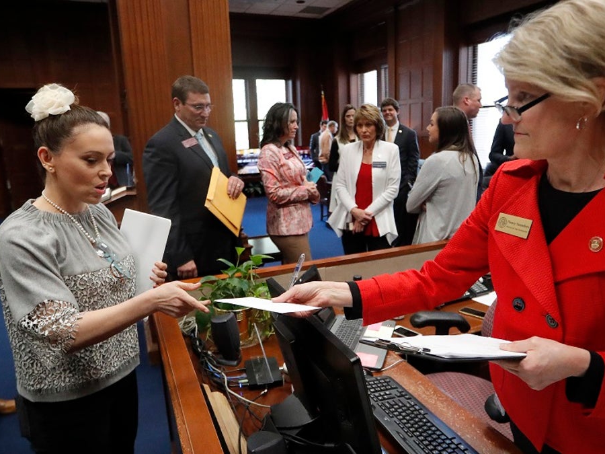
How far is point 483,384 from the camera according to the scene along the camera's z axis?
183cm

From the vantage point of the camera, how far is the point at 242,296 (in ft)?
5.63

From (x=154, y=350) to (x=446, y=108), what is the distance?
2436mm

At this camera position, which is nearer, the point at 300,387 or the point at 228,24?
the point at 300,387

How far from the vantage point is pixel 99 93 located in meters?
8.76

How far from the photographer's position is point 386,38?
8456mm

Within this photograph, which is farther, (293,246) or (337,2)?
(337,2)

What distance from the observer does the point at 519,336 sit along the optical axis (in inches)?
37.6

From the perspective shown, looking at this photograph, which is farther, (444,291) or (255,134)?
(255,134)

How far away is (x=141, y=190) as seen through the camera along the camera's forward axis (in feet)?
11.2

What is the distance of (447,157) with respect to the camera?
111 inches

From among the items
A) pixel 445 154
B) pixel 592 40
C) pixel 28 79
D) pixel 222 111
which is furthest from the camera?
pixel 28 79

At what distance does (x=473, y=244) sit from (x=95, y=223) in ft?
3.63

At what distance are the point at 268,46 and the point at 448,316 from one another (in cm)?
956

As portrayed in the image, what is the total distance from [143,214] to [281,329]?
0.73m

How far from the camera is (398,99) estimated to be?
26.9 feet

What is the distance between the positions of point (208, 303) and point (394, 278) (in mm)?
758

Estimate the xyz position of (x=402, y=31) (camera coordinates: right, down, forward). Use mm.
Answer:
(1736, -3356, 7869)

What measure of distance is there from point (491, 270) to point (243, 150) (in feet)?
31.0

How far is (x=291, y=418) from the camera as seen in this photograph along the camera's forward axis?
1.09 meters

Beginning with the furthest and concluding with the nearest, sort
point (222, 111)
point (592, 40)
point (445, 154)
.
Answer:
point (222, 111)
point (445, 154)
point (592, 40)

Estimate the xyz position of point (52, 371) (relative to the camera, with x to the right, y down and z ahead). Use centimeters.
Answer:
(-68, 40, 131)

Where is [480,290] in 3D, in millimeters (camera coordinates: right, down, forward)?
(909, 325, 2299)
